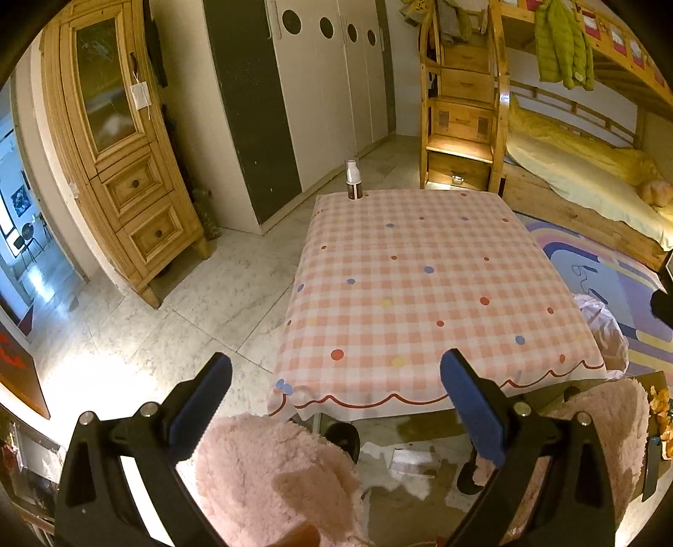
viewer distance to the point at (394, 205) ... 531 millimetres
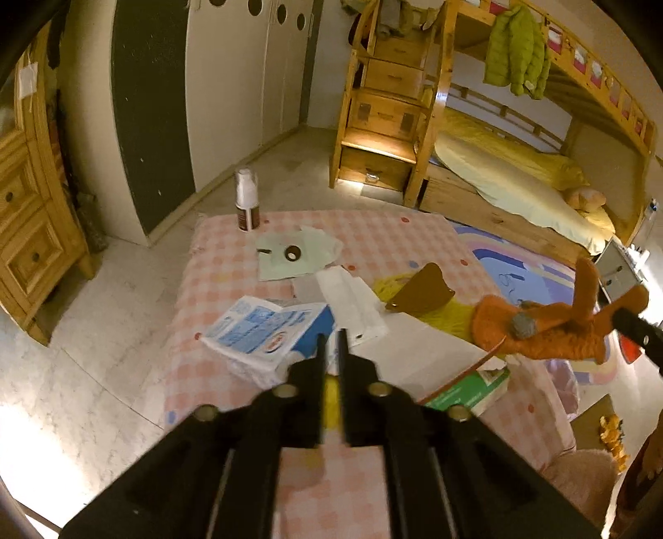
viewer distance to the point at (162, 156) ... 781 millimetres
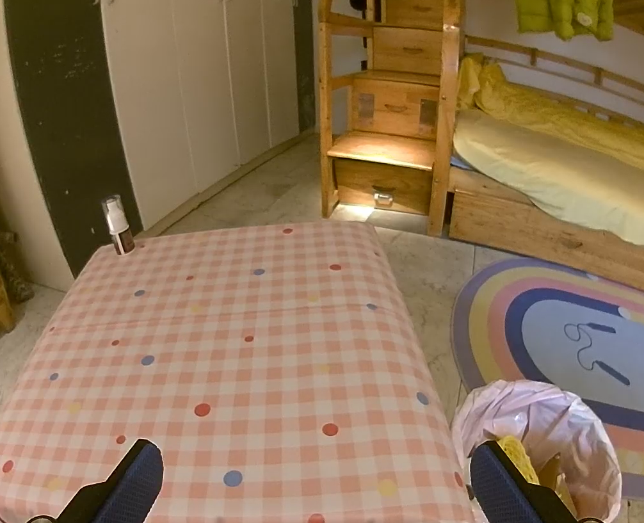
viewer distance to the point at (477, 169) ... 1285 millimetres
